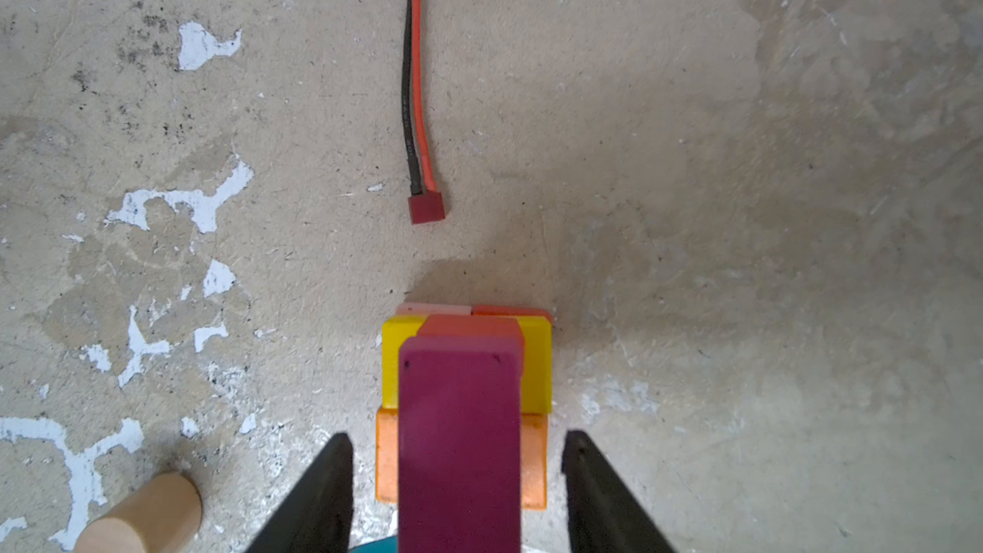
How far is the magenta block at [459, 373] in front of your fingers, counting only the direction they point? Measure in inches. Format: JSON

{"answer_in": 0.4}

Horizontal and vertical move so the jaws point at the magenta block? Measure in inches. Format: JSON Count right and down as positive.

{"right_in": 0.1, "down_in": -0.5}

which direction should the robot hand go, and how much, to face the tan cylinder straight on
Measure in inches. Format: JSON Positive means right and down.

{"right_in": -4.5, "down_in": 3.0}

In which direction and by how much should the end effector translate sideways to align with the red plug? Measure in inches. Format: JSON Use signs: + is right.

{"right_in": -0.4}

